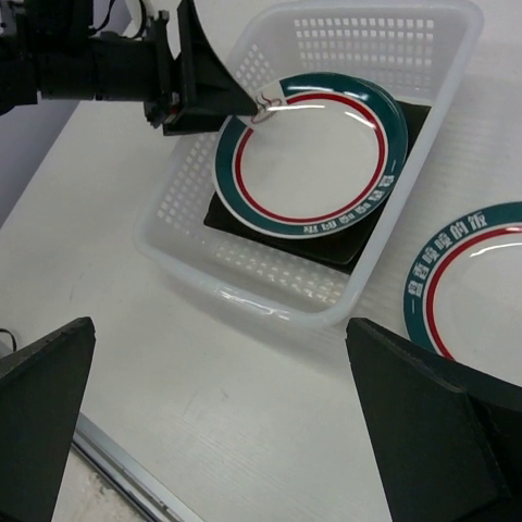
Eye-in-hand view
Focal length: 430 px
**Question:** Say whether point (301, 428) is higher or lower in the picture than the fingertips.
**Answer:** lower

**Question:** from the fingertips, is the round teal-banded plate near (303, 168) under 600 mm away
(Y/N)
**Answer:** Y

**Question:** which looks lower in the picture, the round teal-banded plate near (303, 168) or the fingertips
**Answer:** the fingertips

